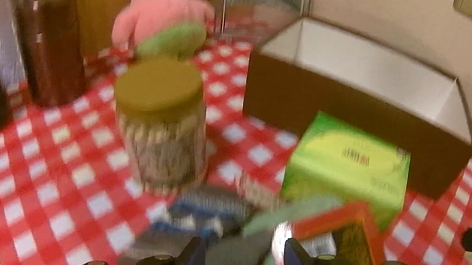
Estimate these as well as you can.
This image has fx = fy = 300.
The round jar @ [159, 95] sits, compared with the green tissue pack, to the left in the photo.
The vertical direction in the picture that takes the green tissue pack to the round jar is up.
